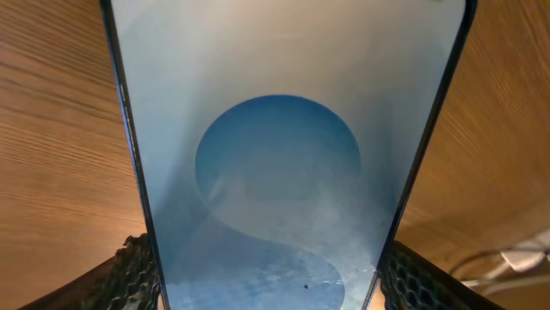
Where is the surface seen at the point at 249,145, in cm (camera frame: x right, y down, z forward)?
(-0.7, -0.2, 7.4)

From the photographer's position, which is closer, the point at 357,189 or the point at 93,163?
the point at 357,189

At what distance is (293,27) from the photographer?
2.43 inches

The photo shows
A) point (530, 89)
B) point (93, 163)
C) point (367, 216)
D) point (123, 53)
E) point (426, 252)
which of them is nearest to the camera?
point (123, 53)

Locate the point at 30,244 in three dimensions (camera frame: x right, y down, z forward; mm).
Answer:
(-162, 60, 184)

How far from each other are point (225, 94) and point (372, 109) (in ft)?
0.12

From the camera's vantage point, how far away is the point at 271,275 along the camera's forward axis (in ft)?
0.31

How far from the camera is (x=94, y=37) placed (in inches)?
4.21

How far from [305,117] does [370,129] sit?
1.8 centimetres

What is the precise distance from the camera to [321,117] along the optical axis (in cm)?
7.1

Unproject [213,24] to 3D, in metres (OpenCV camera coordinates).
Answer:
(-0.013, -0.028, 0.061)

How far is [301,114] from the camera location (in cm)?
7.1

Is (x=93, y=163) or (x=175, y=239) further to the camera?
(x=93, y=163)

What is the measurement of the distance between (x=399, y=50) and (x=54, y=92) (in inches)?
5.27

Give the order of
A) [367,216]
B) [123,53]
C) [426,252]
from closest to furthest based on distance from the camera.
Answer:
[123,53], [367,216], [426,252]

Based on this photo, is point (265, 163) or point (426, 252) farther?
point (426, 252)

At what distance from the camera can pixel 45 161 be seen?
0.462 feet

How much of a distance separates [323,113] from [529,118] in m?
0.22

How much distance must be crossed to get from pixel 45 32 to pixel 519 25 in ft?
0.72

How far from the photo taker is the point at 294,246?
8.9 centimetres

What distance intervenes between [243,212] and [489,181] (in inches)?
10.87

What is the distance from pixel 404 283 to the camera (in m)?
0.08

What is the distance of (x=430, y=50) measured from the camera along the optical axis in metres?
0.07
